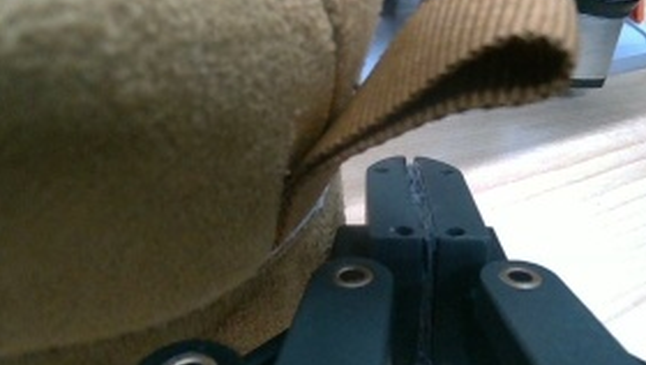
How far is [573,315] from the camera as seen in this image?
0.210 feet

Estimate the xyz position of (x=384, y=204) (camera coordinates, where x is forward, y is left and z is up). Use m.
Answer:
(0.097, -0.012, -0.004)

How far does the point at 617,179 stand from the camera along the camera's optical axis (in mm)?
241

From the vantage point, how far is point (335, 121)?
0.078 metres

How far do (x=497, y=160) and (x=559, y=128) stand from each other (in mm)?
54

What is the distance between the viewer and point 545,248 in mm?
205

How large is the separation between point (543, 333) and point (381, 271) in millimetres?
26

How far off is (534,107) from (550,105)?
0.038 ft

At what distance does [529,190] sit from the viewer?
8.97 inches

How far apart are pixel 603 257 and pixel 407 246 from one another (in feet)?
0.534

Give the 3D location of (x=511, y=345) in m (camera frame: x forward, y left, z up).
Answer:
(0.062, -0.025, -0.021)

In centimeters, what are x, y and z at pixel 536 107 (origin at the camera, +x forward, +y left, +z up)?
(27.4, -12.1, 4.2)

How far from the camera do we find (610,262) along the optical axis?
0.670 ft

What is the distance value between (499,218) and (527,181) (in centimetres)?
3.2

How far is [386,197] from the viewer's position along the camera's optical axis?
0.100 m

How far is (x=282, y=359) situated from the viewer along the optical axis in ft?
0.197

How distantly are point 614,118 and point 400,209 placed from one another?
0.791 feet

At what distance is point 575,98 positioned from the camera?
285mm
